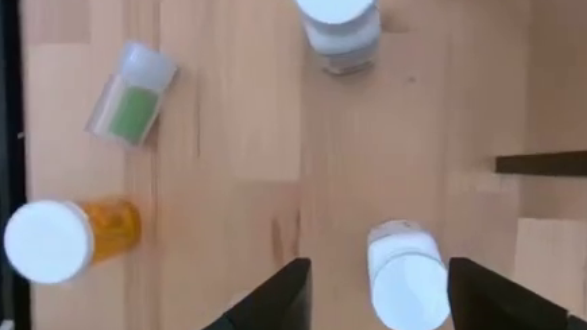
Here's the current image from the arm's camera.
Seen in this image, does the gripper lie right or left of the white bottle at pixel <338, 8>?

right

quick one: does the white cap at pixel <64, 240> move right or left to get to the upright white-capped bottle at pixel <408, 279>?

right

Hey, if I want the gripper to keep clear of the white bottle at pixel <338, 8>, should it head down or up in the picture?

down

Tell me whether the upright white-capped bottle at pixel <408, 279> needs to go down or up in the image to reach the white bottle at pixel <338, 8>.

up

